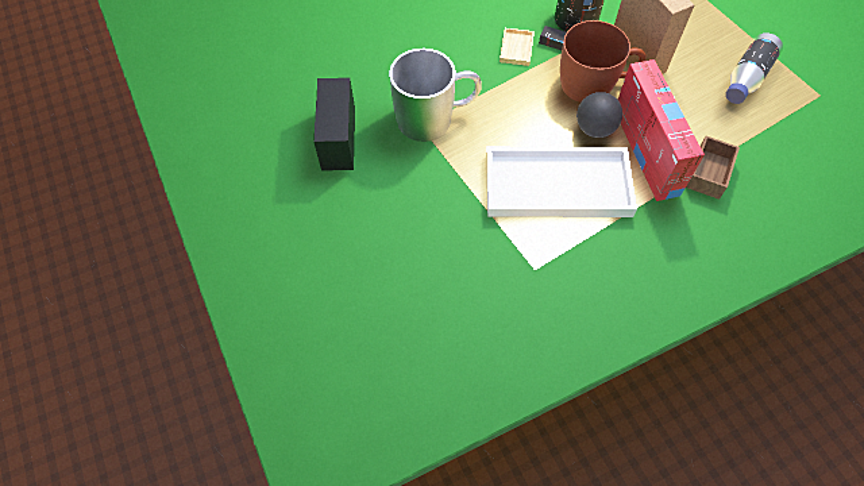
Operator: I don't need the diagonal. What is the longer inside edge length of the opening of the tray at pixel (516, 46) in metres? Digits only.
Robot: 0.064
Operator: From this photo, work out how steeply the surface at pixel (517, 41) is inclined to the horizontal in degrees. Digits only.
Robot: 1
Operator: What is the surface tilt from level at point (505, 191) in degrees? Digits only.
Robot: 0
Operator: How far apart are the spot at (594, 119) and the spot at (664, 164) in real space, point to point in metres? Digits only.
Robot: 0.122
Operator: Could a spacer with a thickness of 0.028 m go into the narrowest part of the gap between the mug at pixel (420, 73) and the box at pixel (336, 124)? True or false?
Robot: true
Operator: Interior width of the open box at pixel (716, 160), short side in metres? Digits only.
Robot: 0.043
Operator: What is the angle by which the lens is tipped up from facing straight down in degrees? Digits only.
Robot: 28
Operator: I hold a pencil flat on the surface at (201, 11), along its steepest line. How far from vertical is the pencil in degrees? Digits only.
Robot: 90
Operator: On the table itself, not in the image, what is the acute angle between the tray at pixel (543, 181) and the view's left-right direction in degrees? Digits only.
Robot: 1
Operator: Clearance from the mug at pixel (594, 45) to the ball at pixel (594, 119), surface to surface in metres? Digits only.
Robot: 0.010
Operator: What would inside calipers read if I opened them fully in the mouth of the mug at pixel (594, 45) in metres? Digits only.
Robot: 0.095
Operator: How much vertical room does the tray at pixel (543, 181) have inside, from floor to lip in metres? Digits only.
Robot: 0.015
